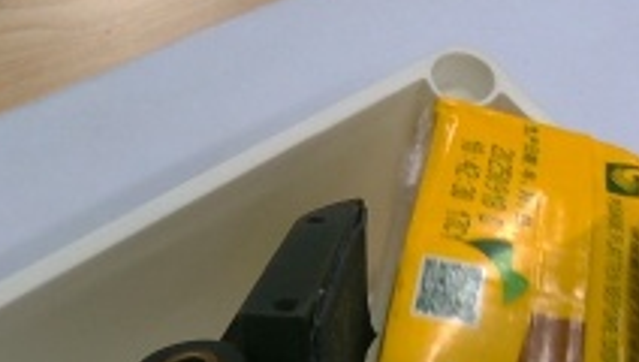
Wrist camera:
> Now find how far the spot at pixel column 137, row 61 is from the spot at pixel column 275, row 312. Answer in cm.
Approximately 21.1 cm.
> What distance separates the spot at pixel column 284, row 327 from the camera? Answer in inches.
It's about 3.0 in away.
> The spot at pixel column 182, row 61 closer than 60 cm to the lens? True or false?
True.
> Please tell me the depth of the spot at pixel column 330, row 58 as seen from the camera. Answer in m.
Close to 0.271 m.
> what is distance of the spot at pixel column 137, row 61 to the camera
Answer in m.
About 0.270 m.
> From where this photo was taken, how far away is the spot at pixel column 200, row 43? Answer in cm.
I'd estimate 27.5 cm.
